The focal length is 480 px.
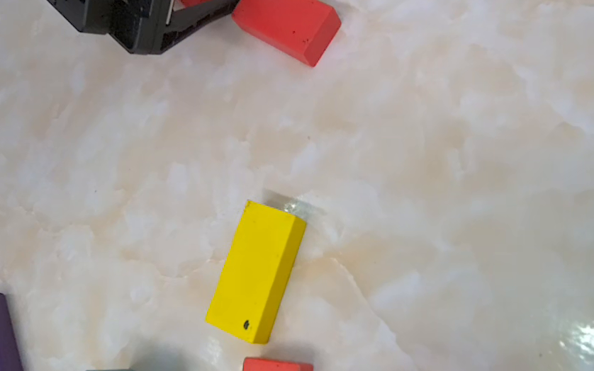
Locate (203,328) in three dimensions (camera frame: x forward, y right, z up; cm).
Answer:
(25.1, -4.9, -7.1)

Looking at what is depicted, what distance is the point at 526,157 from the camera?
0.684ft

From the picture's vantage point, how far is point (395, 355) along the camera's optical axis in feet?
0.68

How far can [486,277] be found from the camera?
20.0 centimetres

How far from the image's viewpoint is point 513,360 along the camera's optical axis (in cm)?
18.6

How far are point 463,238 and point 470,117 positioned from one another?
0.06 m

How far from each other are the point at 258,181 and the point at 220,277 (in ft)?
0.17

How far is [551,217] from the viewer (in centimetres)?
19.7

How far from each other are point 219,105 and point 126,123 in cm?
7.1

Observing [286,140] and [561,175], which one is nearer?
[561,175]

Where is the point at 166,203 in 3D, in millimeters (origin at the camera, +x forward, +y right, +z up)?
(285, -76, -10)

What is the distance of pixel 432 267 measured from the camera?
0.691 ft

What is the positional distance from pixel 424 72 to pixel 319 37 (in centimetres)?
6.0

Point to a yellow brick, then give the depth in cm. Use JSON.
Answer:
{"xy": [255, 273], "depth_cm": 23.0}

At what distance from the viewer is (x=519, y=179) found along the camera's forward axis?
0.21 metres

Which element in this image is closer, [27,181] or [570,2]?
[570,2]

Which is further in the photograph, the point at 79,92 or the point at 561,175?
the point at 79,92

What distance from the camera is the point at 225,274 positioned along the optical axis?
0.24m
